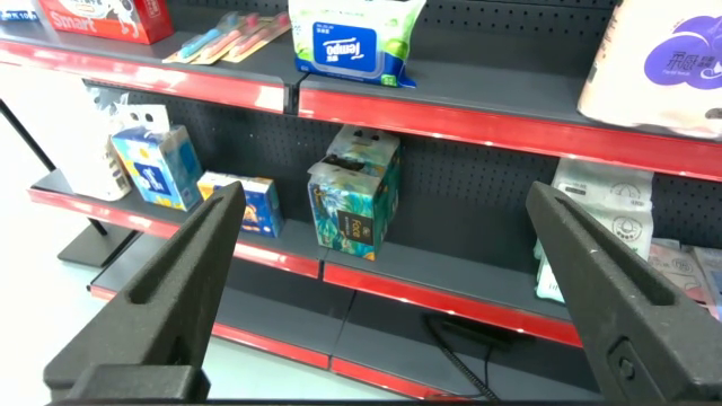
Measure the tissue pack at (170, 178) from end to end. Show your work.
Physical size ≈ 18.6 cm
Edge pixels: (145, 129), (186, 209)
Apparent size = √((186 - 145)² + (209 - 129)²) = 90 px
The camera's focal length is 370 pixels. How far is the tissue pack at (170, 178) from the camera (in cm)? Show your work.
Distance from the camera = focal length · physical size / apparent size = 370 · 18.6 / 90 = 76.5 cm
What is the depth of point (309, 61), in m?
0.52
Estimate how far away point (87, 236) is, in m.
1.30
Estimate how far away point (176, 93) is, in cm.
55.9
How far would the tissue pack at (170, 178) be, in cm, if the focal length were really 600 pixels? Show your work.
Distance from the camera = focal length · physical size / apparent size = 600 · 18.6 / 90 = 124.0 cm
